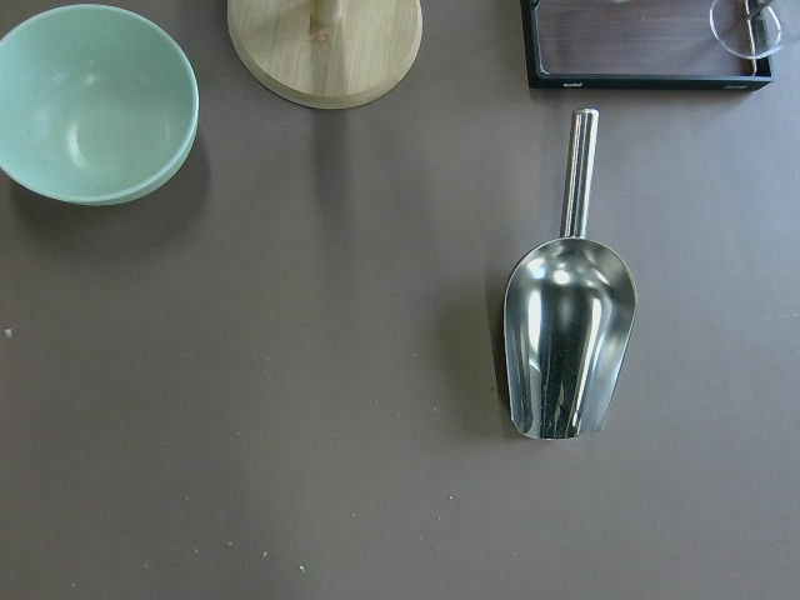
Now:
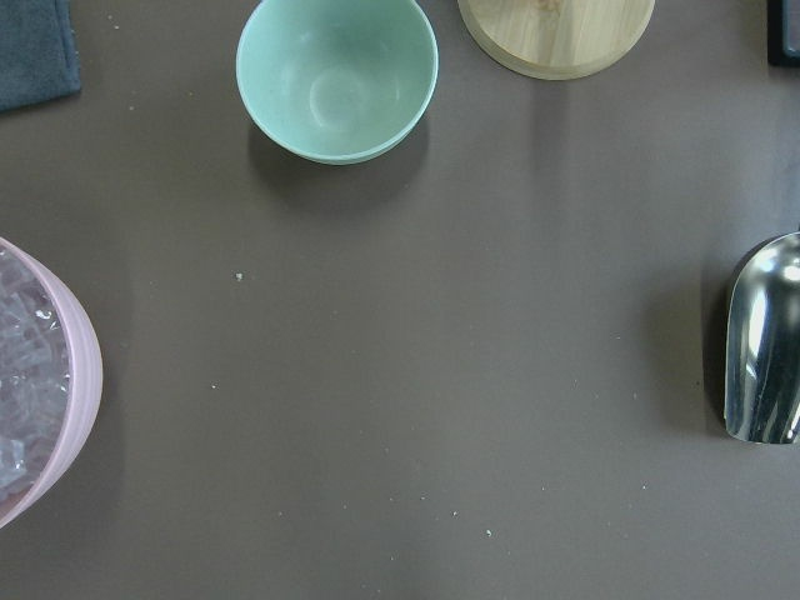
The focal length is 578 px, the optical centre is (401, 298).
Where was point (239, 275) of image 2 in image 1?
[8, 331]
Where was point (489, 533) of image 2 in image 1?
[302, 569]
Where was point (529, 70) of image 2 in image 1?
[306, 100]
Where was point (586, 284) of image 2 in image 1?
[380, 305]
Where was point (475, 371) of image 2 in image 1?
[276, 404]
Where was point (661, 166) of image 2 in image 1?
[441, 186]
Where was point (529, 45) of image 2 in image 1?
[303, 77]
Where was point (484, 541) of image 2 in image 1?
[298, 578]
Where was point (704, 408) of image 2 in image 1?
[499, 412]
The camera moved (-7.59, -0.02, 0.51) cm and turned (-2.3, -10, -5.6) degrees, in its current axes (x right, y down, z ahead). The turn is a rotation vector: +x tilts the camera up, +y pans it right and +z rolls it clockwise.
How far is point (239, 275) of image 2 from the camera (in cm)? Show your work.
In image 1: (8, 331)
Lens distortion: small
Without the rotation = (8, 331) rotated by (2.3, 10, 5.6) degrees = (141, 275)
Parallax in x = 141 - 239 = -98 px
Pixels from centre = 141 - 401 = -260 px
Depth = (focal length × move right - pixels from centre × move ahead) / parallax = (578 × (-7.59) - (-260) × 0.51) / (-98) = (-4387.02 - (-132.6)) / (-98) = -4254.42 / (-98) = 43.4 cm
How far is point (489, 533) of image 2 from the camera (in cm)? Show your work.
In image 1: (302, 569)
Lens distortion: small
Without the rotation = (302, 569) rotated by (2.3, 10, 5.6) degrees = (381, 531)
Parallax in x = 381 - 489 = -108 px
Pixels from centre = 381 - 401 = -20 px
Depth = (focal length × move right - pixels from centre × move ahead) / parallax = (578 × (-7.59) - (-20) × 0.51) / (-108) = (-4387.02 - (-10.2)) / (-108) = -4376.82 / (-108) = 40.5 cm
